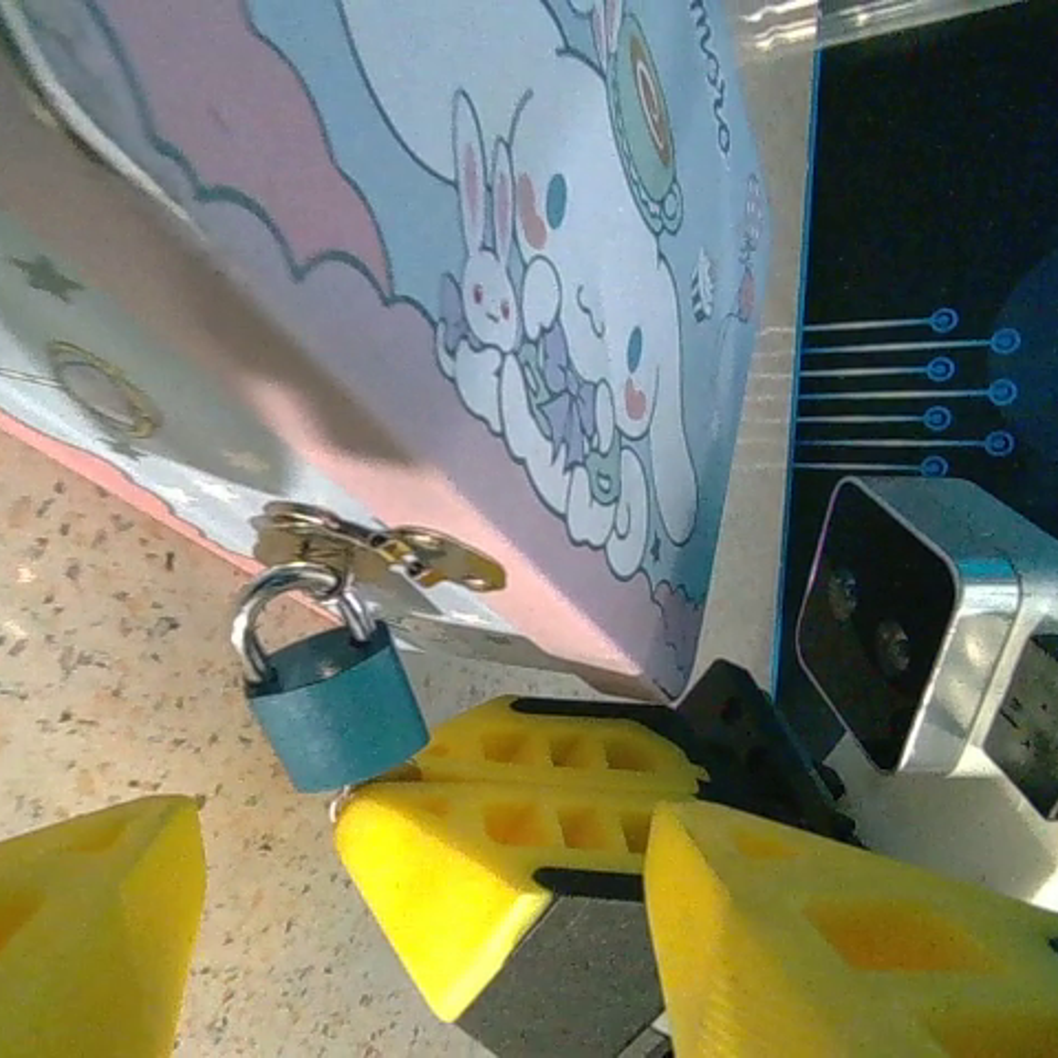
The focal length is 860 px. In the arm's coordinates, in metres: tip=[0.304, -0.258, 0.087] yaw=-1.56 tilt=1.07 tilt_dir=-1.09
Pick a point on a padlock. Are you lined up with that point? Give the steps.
Padlock: pixel (336, 702)
Spot straight below the gripper: (11, 730)
Error right in the picture ≈ 0.026 m
Error up in the picture ≈ 0.006 m
Picture right, in the arm's axes = (cos(yaw), sin(yaw)) = (cos(-1.56), sin(-1.56)) = (0.011, -1.000)
Picture up, in the arm's axes = (-sin(yaw), cos(yaw)) = (1.000, 0.011)
Move = error right × picture right + error up × picture up = 0.026 × (0.011, -1.000) + 0.006 × (1.000, 0.011) = (0.006, -0.026) m
New position = tip + move = (0.304, -0.258) + (0.006, -0.026) = (0.310, -0.284) m
Length of the move = √(0.006² + (-0.026)²) = 0.027 m
Lined up (within 0.02 m)? 0.027 ≥ 0.02, so no
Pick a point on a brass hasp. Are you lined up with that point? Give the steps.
Brass hasp: pixel (369, 547)
Spot straight below the gripper: (11, 730)
Error right in the picture ≈ 0.019 m
Error up in the picture ≈ 0.030 m
Picture right, in the arm's axes = (cos(yaw), sin(yaw)) = (cos(-1.56), sin(-1.56)) = (0.011, -1.000)
Picture up, in the arm's axes = (-sin(yaw), cos(yaw)) = (1.000, 0.011)
Move = error right × picture right + error up × picture up = 0.019 × (0.011, -1.000) + 0.030 × (1.000, 0.011) = (0.030, -0.019) m
New position = tip + move = (0.304, -0.258) + (0.030, -0.019) = (0.334, -0.277) m
Length of the move = √(0.030² + (-0.019)²) = 0.036 m
Lined up (within 0.02 m)? 0.036 ≥ 0.02, so no
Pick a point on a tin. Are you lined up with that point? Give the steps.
Tin: pixel (435, 265)
Spot straight below the gripper: (11, 730)
Error right in the picture ≈ 0.003 m
Error up in the picture ≈ 0.063 m
Picture right, in the arm's axes = (cos(yaw), sin(yaw)) = (cos(-1.56), sin(-1.56)) = (0.011, -1.000)
Picture up, in the arm's axes = (-sin(yaw), cos(yaw)) = (1.000, 0.011)
Move = error right × picture right + error up × picture up = 0.003 × (0.011, -1.000) + 0.063 × (1.000, 0.011) = (0.063, -0.002) m
New position = tip + move = (0.304, -0.258) + (0.063, -0.002) = (0.367, -0.260) m
Length of the move = √(0.063² + (-0.002)²) = 0.063 m
Lined up (within 0.02 m)? 0.063 ≥ 0.02, so no
